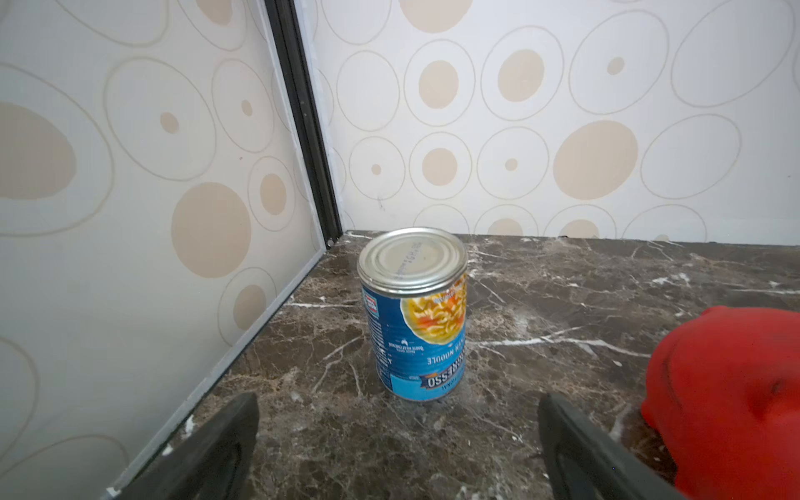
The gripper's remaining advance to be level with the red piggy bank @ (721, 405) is 2 cm.
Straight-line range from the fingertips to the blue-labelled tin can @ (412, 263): 12 cm.
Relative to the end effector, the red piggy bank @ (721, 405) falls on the right.
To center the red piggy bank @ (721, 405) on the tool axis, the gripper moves 15 cm to the right and 3 cm down.
